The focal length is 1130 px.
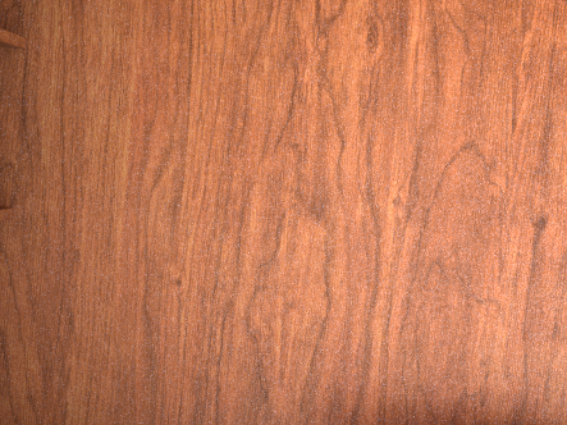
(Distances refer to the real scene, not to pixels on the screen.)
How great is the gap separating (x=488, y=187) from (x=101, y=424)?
41.0 inches

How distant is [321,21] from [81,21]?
0.53 meters

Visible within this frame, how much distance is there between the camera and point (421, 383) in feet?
8.61

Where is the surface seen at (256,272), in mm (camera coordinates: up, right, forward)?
(-137, -60, 2621)

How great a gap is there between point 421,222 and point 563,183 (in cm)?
34

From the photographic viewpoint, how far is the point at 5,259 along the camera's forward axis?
104 inches

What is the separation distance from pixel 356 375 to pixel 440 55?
0.76 m

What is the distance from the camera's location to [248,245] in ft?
8.59

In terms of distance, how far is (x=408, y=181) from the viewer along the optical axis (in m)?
2.60

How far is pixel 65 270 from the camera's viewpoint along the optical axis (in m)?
2.63

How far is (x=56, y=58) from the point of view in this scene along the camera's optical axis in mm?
2608

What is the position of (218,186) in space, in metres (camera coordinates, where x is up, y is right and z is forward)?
(0.06, -0.15, 2.61)

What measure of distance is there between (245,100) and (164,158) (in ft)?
0.73

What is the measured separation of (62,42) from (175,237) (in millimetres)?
500

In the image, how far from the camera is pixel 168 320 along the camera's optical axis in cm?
263

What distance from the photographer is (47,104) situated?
2614 mm

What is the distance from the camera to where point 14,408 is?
266 cm

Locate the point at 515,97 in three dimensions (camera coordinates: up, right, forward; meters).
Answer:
(0.26, 0.53, 2.58)
